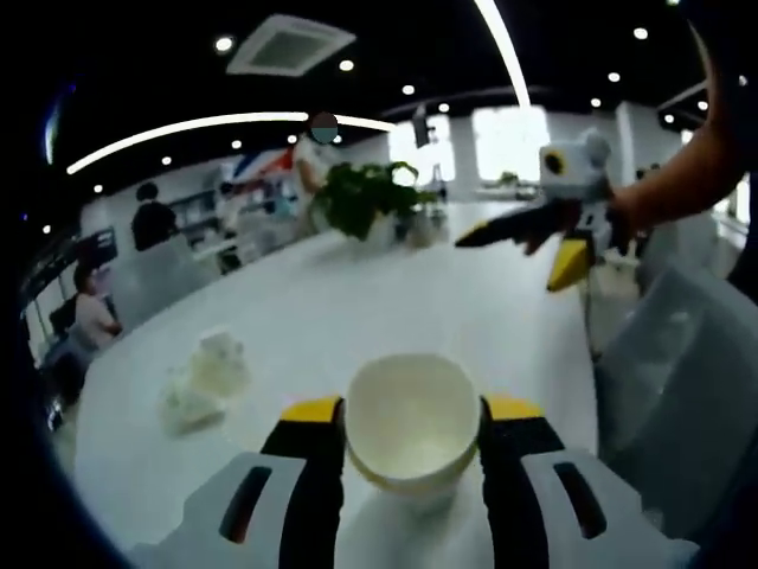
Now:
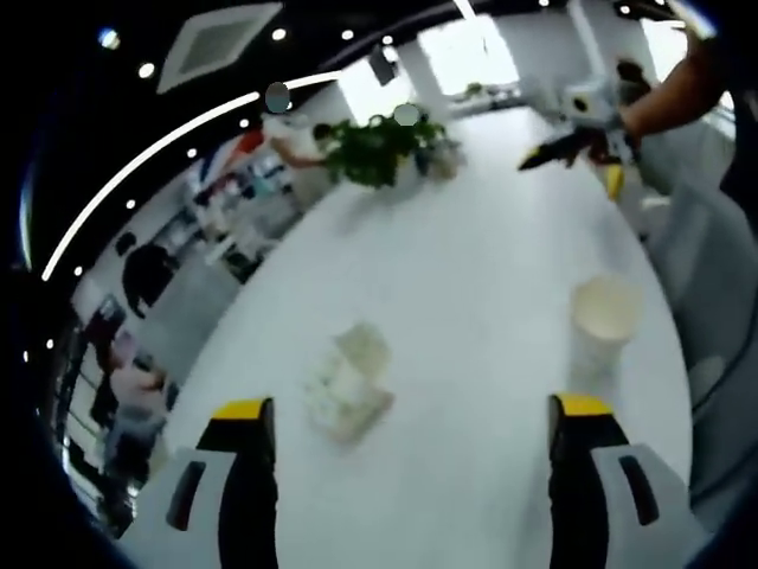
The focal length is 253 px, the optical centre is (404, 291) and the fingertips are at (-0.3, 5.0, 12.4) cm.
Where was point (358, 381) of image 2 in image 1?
[190, 379]
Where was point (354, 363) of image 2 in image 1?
[202, 368]
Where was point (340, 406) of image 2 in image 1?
[170, 395]
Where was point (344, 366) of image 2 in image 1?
[192, 364]
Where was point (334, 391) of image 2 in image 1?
[177, 382]
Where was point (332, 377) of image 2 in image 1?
[184, 370]
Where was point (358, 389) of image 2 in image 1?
[187, 386]
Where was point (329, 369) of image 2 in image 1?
[187, 363]
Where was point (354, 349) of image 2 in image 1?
[212, 357]
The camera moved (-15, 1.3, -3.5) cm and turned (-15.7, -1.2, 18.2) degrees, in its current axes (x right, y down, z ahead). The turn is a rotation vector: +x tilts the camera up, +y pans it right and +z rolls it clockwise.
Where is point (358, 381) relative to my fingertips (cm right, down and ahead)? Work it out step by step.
Same point in image 1: (190, 379)
Lens distortion: too large to triangulate
Depth by eye ≈ 26.8 cm
Right of the camera ≈ -5.2 cm
Down from the camera ≈ 10.0 cm
Offset = (right, down, depth) − fingertips = (-5.2, 10.0, 26.8) − (-0.3, 5.0, 12.4) = (-4.9, 5.0, 14.4) cm
Between the fingers? no
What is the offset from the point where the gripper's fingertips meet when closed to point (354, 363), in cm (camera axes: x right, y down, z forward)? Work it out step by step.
Same point in image 1: (202, 368)
Lens distortion: too large to triangulate
Depth by eye ≈ 31.1 cm
Right of the camera ≈ -6.4 cm
Down from the camera ≈ 9.2 cm
Offset = (right, down, depth) − fingertips = (-6.4, 9.2, 31.1) − (-0.3, 5.0, 12.4) = (-6.1, 4.2, 18.7) cm
Between the fingers? no
